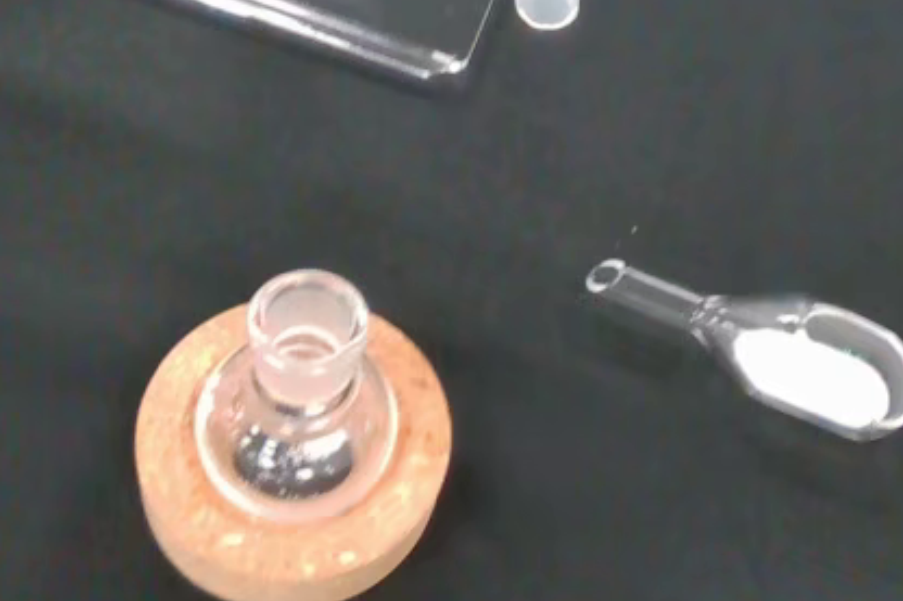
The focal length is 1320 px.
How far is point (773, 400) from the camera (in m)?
0.410
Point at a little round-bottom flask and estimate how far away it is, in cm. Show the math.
Position in the image: (298, 411)
Endpoints: (196, 429), (381, 373)
Size in the image = sqrt((381 - 196)^2 + (429 - 373)^2) = 193 px
Real size ≈ 4.8 cm
Depth = focal length * real size / size in the image = 1320 * 4.8 / 193 = 32.8 cm
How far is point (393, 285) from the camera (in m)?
0.404
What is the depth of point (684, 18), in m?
0.491
